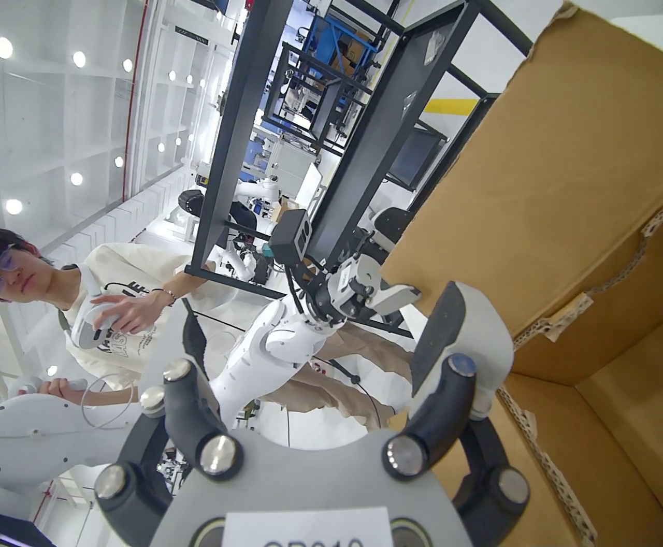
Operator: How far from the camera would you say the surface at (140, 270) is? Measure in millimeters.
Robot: Looks like 782 mm.
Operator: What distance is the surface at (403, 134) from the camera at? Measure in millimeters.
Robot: Its depth is about 527 mm.
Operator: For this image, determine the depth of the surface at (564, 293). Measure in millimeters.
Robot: Maybe 170 mm.
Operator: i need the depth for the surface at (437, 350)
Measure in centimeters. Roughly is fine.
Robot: Somewhere near 8 cm.
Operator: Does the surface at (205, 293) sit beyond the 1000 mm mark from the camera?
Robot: No.
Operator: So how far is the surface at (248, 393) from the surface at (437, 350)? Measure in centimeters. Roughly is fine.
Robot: That's roughly 40 cm.
